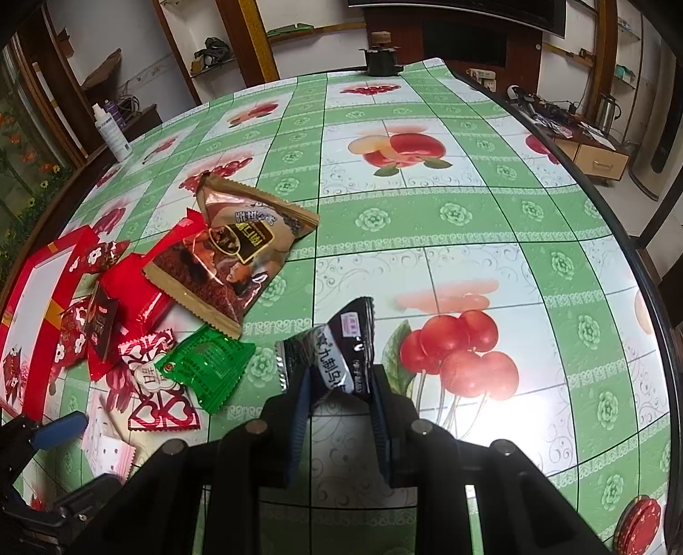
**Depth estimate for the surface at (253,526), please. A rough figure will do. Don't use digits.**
Four centimetres.

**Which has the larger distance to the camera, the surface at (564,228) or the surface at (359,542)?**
The surface at (564,228).

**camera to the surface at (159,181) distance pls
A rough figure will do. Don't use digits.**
Thirty-one centimetres.

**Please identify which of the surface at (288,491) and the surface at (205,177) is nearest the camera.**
The surface at (288,491).

